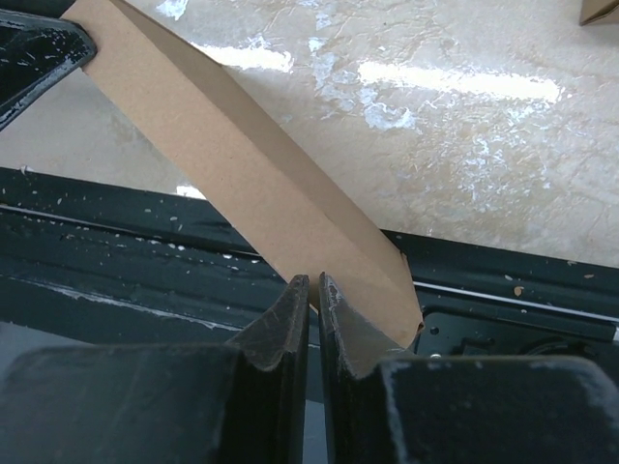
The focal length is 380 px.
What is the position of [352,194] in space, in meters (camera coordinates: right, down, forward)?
(0.026, -0.032, 0.283)

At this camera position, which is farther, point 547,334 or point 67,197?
point 67,197

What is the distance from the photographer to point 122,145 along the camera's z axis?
312 millimetres

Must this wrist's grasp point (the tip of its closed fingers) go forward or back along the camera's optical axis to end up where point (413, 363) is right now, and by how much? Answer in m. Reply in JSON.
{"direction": "back", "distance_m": 0.110}

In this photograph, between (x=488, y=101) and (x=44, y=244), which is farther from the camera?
(x=44, y=244)

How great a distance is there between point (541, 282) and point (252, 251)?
221 millimetres

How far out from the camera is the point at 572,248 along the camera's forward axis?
26.1 cm

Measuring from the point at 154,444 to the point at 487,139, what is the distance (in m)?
0.274

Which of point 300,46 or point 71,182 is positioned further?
point 71,182

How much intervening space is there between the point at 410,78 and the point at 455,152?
5.9 centimetres

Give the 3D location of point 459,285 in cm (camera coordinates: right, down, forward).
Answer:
(10.8, 3.6, 28.7)

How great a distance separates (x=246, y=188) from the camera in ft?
0.504

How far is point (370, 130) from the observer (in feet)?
0.889

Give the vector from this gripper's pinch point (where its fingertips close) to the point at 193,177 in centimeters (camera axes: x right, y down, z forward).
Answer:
(-4.9, -4.3, 0.6)

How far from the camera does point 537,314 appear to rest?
0.912 feet

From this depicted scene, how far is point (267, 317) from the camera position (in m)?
0.099

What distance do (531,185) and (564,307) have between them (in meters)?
0.095

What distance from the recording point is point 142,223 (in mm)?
332

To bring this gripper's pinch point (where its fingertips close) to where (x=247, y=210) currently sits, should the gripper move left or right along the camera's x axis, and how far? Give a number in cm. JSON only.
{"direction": "left", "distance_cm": 2.7}

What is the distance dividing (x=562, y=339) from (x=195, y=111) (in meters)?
0.279

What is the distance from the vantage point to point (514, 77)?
246 millimetres

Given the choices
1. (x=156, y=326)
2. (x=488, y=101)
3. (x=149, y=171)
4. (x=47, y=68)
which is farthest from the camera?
(x=156, y=326)

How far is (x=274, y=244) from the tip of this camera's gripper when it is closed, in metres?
0.022

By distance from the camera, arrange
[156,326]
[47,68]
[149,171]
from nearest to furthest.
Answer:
[47,68] < [149,171] < [156,326]

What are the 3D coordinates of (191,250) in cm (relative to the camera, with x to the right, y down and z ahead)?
(-10.5, 1.1, 31.6)

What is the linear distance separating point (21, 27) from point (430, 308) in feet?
0.917

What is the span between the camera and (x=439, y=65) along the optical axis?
0.253 m
